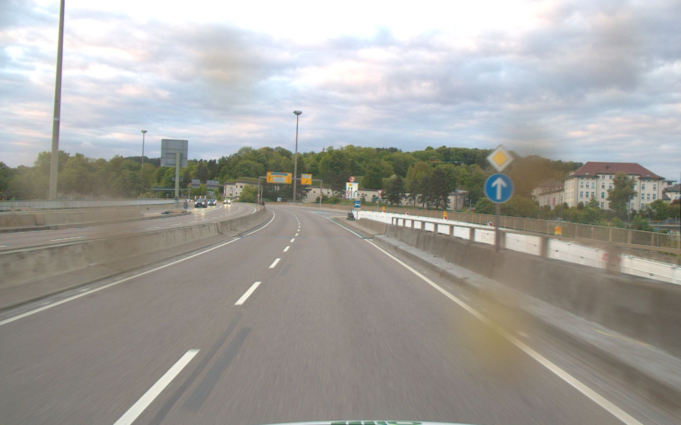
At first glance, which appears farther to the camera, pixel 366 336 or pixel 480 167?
pixel 480 167

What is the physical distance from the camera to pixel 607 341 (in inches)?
240

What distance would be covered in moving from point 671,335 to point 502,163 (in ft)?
21.0

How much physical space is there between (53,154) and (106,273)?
200ft

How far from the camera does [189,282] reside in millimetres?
12114

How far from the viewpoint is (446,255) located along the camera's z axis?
16.6 metres

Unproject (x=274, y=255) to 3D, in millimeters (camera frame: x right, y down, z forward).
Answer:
(-2427, 1511, 19420)

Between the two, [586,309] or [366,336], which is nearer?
[366,336]

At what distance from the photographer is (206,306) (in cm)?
920

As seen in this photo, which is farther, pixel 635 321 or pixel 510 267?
pixel 510 267

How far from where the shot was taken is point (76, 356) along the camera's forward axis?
599 cm

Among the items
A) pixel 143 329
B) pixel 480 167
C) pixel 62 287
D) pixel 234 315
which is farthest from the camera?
pixel 480 167

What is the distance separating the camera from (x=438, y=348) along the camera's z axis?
652cm

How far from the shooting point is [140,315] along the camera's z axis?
8.35m

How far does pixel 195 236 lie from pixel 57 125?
5067cm

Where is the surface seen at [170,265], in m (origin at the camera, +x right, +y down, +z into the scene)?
(-4.80, 1.47, 15.64)

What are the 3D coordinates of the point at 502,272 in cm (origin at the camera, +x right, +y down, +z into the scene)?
(313, 121, 1145)

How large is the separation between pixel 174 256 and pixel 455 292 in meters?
10.1

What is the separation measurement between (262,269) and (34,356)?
8.89m

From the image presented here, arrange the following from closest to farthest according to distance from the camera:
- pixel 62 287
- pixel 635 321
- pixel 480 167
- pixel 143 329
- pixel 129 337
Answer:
pixel 635 321
pixel 129 337
pixel 143 329
pixel 62 287
pixel 480 167

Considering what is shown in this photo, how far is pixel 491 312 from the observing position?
8.89 m

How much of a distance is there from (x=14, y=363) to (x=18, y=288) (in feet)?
15.5

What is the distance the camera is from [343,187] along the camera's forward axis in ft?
192
